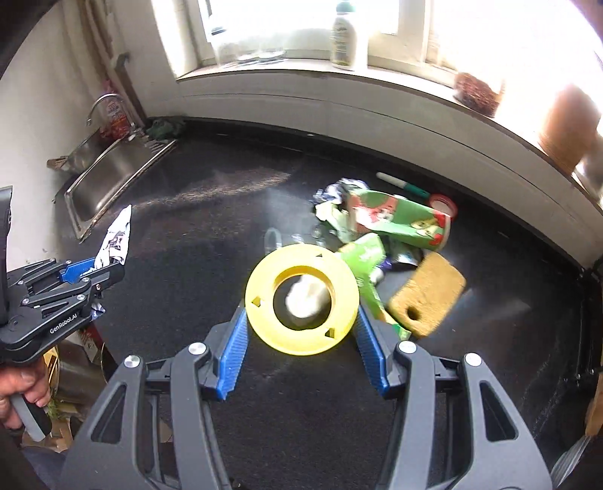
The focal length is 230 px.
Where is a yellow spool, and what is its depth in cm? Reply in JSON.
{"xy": [285, 262], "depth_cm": 12.0}
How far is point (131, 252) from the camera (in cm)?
34.2
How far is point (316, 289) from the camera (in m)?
0.237
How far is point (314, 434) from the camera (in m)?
0.190
